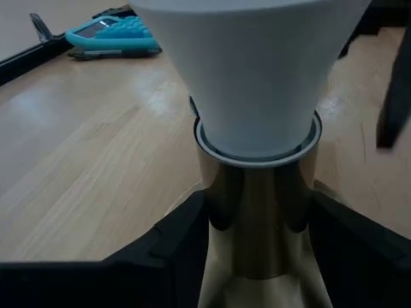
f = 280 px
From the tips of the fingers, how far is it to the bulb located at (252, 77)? 2.5 inches.
